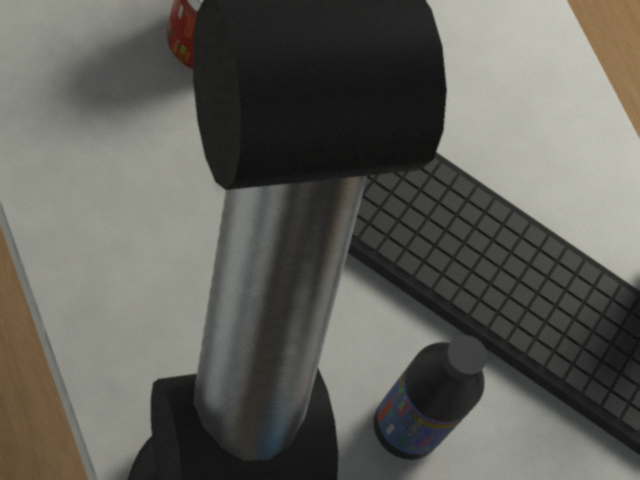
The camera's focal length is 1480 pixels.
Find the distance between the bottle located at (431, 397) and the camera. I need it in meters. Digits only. 1.09
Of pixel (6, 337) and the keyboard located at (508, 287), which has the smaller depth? keyboard located at (508, 287)
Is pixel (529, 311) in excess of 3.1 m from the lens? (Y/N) N
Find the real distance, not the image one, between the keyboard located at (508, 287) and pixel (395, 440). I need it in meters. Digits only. 0.18
